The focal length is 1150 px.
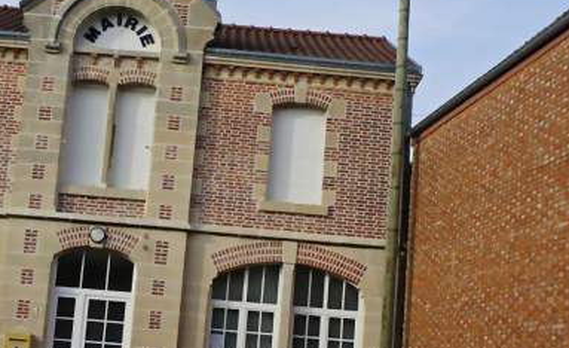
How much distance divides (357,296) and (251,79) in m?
3.83

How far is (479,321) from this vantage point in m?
14.0

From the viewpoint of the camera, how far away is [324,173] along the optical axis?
18210 mm

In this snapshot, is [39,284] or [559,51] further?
[39,284]

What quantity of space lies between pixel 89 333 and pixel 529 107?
8091 mm

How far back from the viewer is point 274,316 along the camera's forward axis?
1792cm

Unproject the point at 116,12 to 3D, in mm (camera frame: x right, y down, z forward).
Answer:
(-2692, -2585, 18306)

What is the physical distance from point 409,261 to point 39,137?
6033mm

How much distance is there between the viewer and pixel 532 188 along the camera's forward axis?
1260cm

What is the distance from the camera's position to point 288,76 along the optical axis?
60.3 feet

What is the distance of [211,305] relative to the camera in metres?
17.8

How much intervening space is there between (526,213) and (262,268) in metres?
6.25

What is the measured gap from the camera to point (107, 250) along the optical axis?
700 inches

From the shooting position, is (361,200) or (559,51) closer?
(559,51)

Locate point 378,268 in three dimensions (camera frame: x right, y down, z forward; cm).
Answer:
(147, 148, 1808)

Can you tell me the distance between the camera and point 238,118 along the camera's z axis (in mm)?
18210

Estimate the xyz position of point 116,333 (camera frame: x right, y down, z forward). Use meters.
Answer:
(-2.59, 2.46, 17.69)

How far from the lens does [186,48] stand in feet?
59.6

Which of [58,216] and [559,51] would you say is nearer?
[559,51]

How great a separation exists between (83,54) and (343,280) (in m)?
5.45

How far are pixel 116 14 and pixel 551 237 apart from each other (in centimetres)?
898
